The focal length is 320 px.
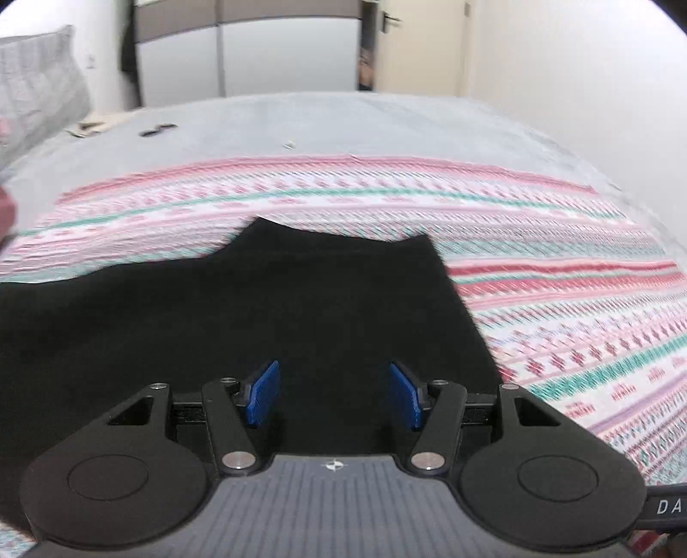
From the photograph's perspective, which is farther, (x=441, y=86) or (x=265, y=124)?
(x=441, y=86)

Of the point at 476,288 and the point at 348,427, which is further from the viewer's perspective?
the point at 476,288

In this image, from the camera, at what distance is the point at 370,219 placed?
0.38m

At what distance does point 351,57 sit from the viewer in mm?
1612

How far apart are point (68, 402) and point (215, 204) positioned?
1.023 ft

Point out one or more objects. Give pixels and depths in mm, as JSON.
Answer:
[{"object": "grey bed sheet", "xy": [300, 125], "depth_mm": 715}, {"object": "black pants", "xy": [241, 317], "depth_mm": 233}]

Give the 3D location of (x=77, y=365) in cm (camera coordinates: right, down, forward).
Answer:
(-19.8, 5.7, 18.4)

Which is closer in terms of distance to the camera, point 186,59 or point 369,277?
point 369,277

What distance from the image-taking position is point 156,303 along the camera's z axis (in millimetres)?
234

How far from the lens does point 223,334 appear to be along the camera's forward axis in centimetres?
22.1

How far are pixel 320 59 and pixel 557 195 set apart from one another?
1752 millimetres

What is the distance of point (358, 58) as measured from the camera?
1619 mm

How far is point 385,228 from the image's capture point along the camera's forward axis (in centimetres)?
36.4

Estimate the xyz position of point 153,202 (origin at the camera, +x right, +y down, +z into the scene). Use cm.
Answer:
(-27.5, -13.6, 41.6)

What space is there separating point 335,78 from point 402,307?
197.9 cm

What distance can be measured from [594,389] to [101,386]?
0.39m

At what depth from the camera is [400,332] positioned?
232mm

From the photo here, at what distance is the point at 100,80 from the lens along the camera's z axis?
1.23 m
